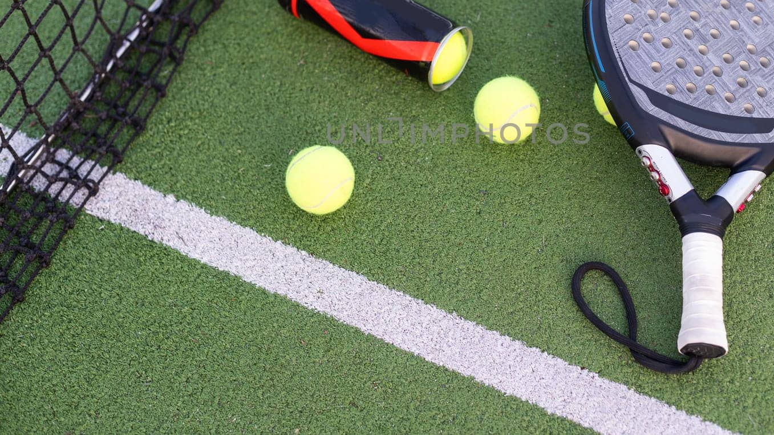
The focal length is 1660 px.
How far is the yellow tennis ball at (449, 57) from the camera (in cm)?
169.9
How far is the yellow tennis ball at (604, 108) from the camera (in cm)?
169.0
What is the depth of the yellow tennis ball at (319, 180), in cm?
163.3
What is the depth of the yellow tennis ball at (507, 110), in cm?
165.9
